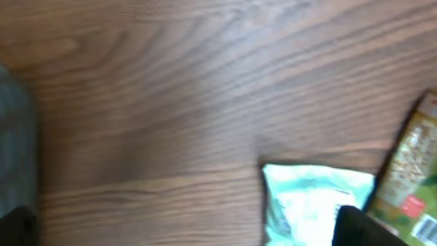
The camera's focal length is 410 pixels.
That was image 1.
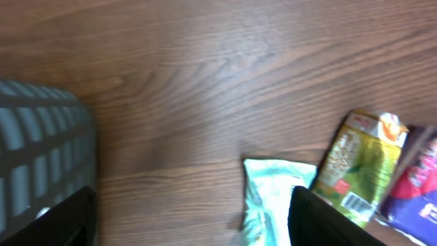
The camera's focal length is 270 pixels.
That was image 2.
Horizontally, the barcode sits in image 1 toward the right.
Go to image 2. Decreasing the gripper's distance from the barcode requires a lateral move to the right.
